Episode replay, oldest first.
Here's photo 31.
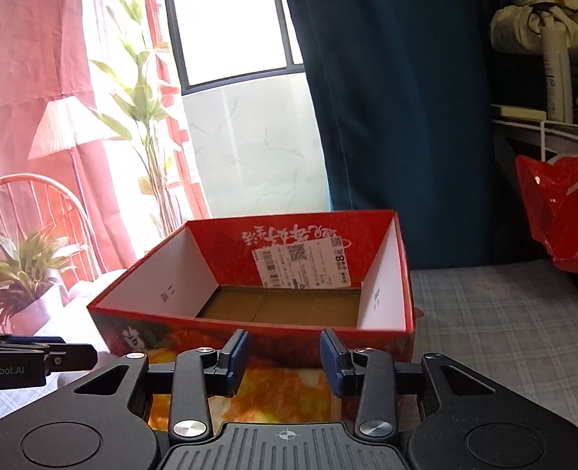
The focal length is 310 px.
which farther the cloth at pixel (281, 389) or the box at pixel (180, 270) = The box.
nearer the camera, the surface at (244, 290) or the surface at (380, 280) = The surface at (380, 280).
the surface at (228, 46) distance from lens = 1852 mm.
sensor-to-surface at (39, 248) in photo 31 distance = 500 mm.
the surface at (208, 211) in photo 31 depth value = 1126 mm.
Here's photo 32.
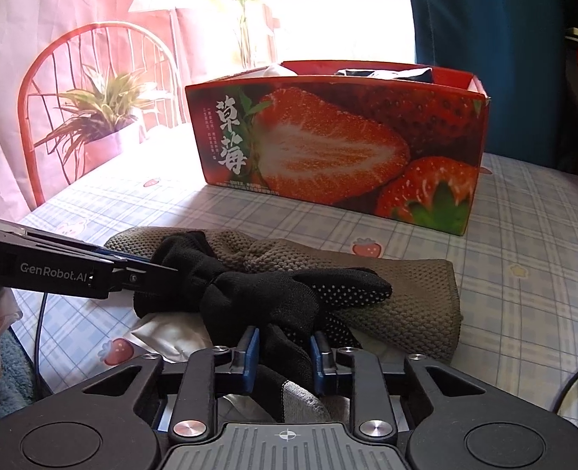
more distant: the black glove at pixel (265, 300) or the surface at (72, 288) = The black glove at pixel (265, 300).
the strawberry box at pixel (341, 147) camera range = 275 mm.
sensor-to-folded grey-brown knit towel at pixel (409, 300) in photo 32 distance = 169 mm.
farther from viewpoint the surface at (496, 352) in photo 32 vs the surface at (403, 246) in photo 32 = The surface at (403, 246) in photo 32.
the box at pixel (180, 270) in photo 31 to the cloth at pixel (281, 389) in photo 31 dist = 280 mm.
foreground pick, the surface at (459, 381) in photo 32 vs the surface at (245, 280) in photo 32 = The surface at (459, 381) in photo 32.
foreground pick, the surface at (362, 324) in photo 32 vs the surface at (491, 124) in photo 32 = The surface at (362, 324) in photo 32.
